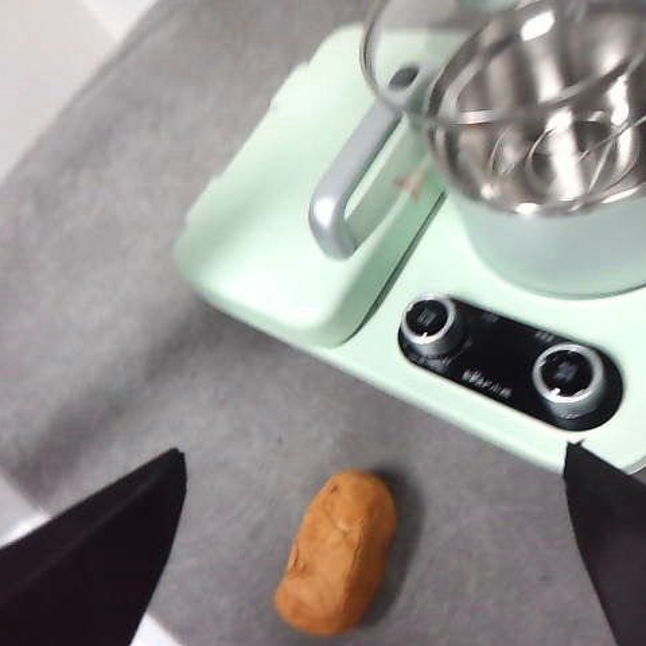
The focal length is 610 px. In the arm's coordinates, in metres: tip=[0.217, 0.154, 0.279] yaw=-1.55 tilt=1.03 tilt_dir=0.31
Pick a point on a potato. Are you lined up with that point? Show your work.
Potato: at (334, 568)
Where the gripper would land if lowered straight down: (580, 630)
Offset right in the image ≈ -0.117 m
Offset up in the image ≈ 0.029 m
Image right, in the arm's axes = (cos(yaw), sin(yaw)) = (cos(-1.55), sin(-1.55)) = (0.021, -1.000)
Image up, in the arm's axes = (-sin(yaw), cos(yaw)) = (1.000, 0.021)
Move = offset right × image right + offset up × image up = -0.117 × (0.021, -1.000) + 0.029 × (1.000, 0.021) = (0.027, 0.118) m
Goal = tip + move = (0.217, 0.154) + (0.027, 0.118) = (0.244, 0.272) m
Length of the move = √(0.027² + 0.118²) = 0.121 m
Lined up (within 0.02 m)? 0.121 ≥ 0.02, so no
